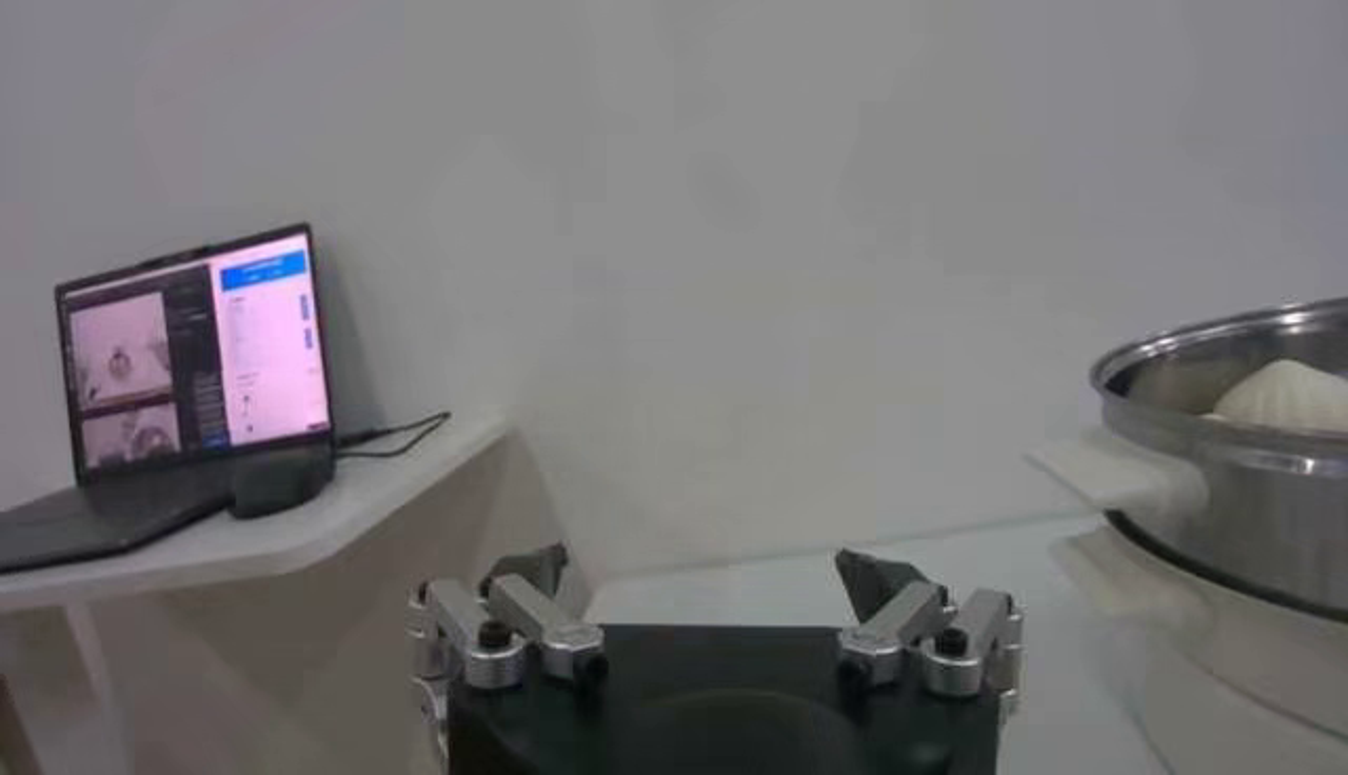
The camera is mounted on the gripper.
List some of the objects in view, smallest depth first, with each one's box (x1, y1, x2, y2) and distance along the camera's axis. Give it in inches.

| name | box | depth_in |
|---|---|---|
| metal steamer pot | [1030, 299, 1348, 739] | 11.2 |
| black laptop | [0, 223, 331, 571] | 30.6 |

